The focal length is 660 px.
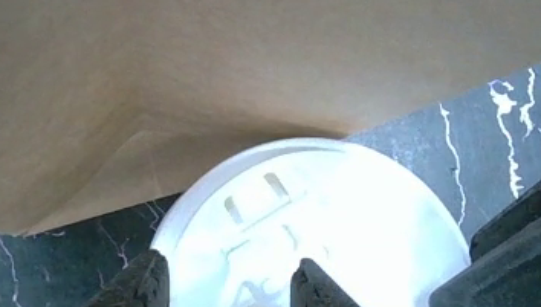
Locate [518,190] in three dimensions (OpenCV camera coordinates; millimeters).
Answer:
(113, 17, 306)

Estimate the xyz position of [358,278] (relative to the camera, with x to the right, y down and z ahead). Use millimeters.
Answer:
(22, 32, 166)

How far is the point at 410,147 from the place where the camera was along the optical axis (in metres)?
0.30

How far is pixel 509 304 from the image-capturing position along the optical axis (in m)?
0.13

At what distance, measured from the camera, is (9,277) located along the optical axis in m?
0.27

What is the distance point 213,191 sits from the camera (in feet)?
0.52

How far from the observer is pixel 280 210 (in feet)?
0.54

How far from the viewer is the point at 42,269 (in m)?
0.27

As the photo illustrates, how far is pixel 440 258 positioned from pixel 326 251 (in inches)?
1.17

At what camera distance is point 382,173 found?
172 millimetres

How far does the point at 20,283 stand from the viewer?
0.27 m

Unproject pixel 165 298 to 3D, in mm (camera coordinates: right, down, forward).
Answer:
(-23, 32, 141)

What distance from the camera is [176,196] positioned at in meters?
0.28

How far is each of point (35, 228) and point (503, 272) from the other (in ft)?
0.65
